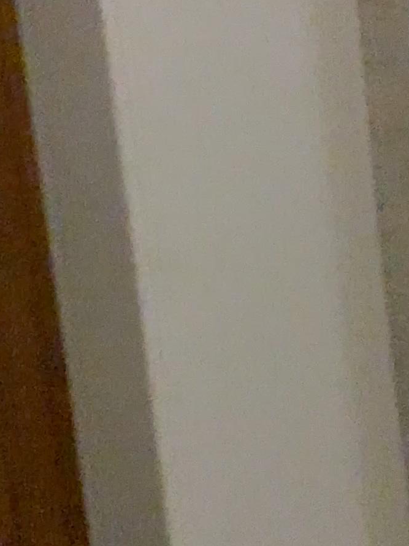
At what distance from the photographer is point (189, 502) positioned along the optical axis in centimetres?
148

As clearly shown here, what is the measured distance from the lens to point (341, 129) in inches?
64.6

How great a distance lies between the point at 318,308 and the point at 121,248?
398 mm

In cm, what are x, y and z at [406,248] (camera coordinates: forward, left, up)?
(161, -33, 4)

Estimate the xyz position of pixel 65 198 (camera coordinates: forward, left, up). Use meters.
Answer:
(1.47, 0.21, 0.11)

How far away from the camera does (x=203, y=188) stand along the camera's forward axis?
1477 millimetres

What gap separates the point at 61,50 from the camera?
1.41 metres

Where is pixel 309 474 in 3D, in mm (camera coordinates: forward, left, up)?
(1636, -174, -332)

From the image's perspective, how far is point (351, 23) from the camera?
5.30ft

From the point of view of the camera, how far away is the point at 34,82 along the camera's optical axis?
1.49 metres

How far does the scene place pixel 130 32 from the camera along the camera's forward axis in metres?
1.38

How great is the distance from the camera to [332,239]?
64.8 inches

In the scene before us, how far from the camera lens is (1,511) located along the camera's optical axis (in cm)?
158
